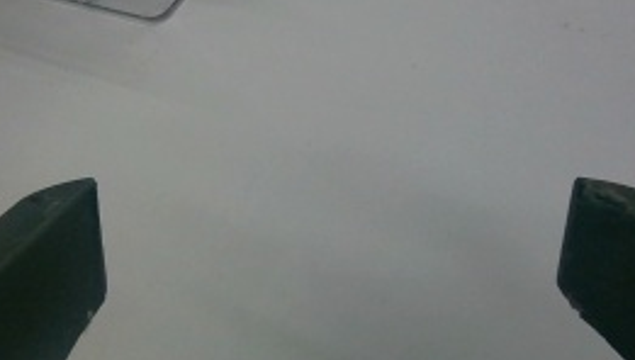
From this vantage point, how far off is point column 344, row 115?
(a) 193 millimetres (b) 353 millimetres (c) 643 millimetres (d) 106 millimetres
(a)
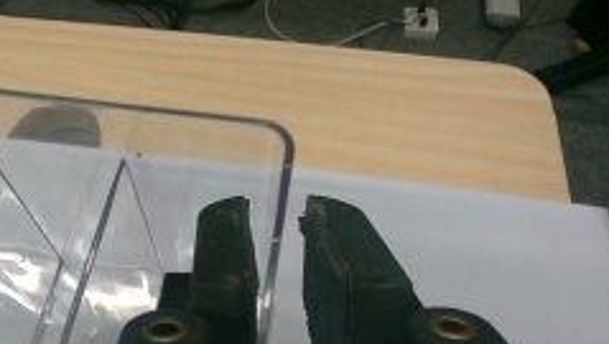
From this vantage point, how far off is point column 187, row 72?
(a) 296 millimetres (b) 207 millimetres
(a)
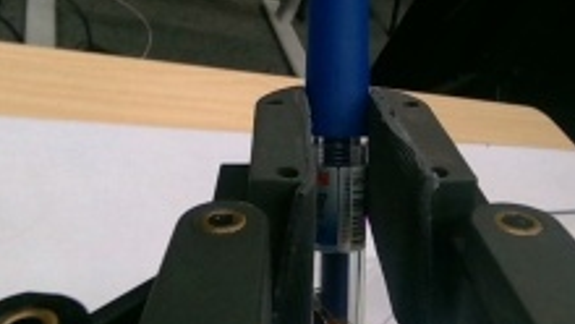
From this vantage point, how far off is point column 69, row 322?
(a) 60 millimetres (b) 122 millimetres
(a)
